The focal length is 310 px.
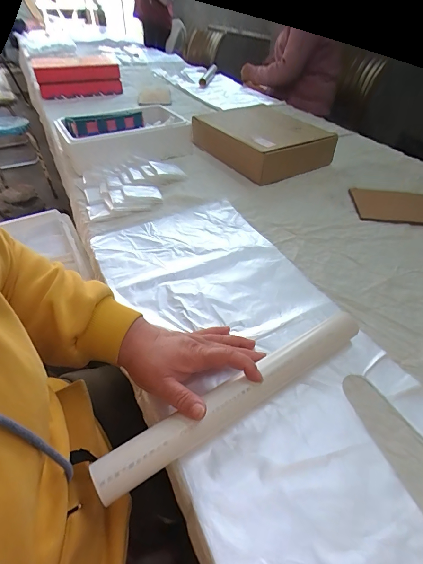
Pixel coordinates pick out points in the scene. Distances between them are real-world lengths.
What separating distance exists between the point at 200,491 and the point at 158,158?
2.460 feet

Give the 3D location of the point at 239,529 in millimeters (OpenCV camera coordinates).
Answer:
(26, 224, 283)

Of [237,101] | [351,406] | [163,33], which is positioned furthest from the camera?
[163,33]

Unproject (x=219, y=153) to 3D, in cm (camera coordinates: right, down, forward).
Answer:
(2.1, -35.0, 84.6)

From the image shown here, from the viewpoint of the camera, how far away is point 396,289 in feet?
1.682

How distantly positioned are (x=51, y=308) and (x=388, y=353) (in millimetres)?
428

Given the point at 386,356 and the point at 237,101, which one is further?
the point at 237,101

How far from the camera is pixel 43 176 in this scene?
1711mm

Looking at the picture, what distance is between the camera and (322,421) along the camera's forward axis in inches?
14.12

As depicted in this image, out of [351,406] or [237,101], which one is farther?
[237,101]

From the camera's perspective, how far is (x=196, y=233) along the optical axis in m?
0.615

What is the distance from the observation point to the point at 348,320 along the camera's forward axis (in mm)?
431

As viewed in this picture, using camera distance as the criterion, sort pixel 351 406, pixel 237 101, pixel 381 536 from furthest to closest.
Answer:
pixel 237 101
pixel 351 406
pixel 381 536

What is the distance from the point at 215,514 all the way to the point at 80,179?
73.1cm

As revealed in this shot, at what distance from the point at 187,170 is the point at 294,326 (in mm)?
519

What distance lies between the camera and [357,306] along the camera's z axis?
48.6 cm

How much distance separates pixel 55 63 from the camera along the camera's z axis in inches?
51.21

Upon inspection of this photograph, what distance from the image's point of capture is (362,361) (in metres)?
0.412

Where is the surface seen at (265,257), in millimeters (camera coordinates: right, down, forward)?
(97, -44, 556)

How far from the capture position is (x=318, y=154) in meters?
0.805

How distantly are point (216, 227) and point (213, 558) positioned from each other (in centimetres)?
50.3

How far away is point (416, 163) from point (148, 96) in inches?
41.02

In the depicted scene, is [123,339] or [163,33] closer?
[123,339]
